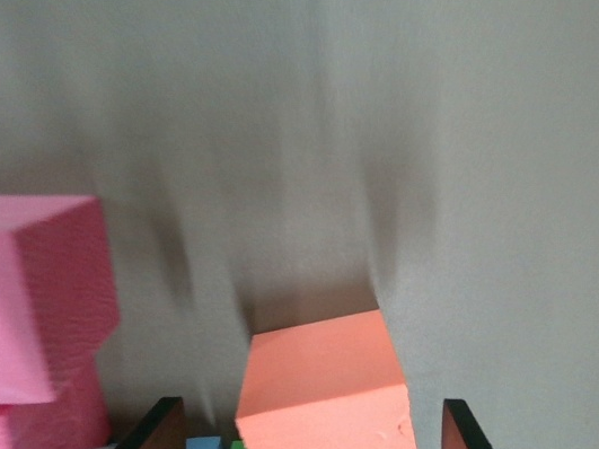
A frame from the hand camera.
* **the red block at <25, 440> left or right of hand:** Left
